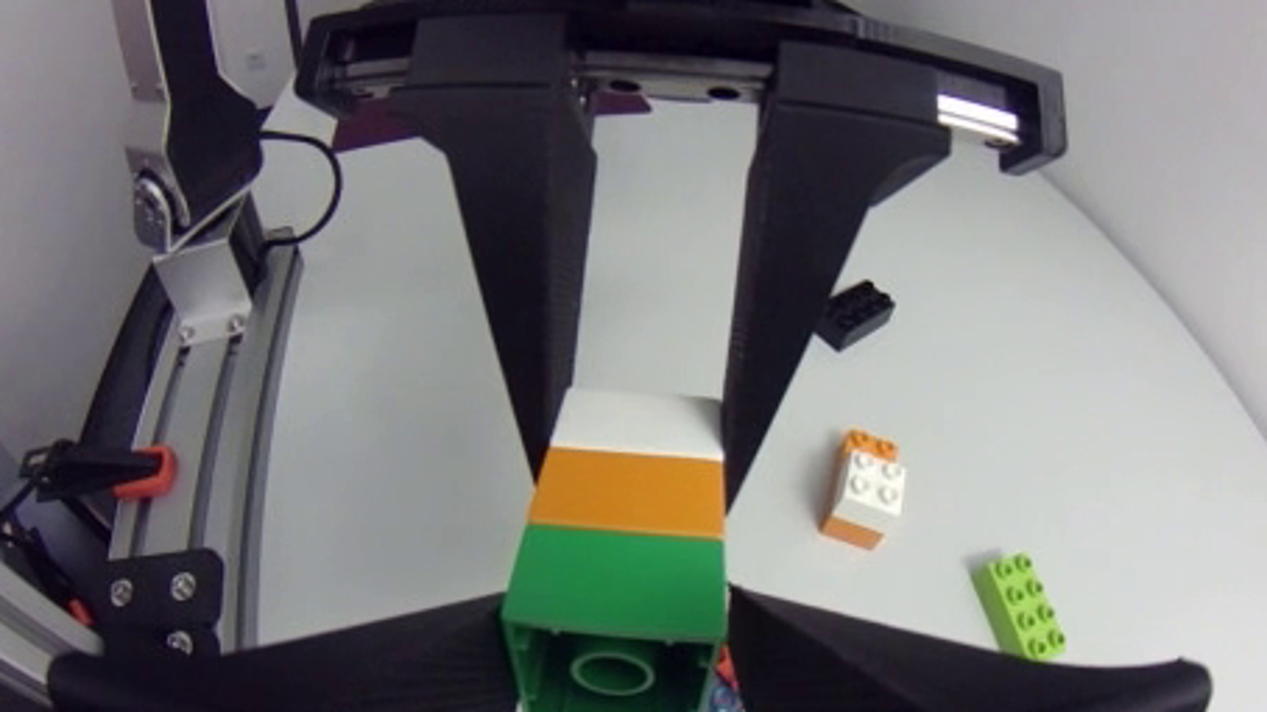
In the camera view, which way is the long green brick at (1014,598) from the orange brick at (654,495): left or right?

right

The orange brick at (654,495) is where the long green brick at (1014,598) needs to go. Does it have to move closer to the camera or farther from the camera?

closer

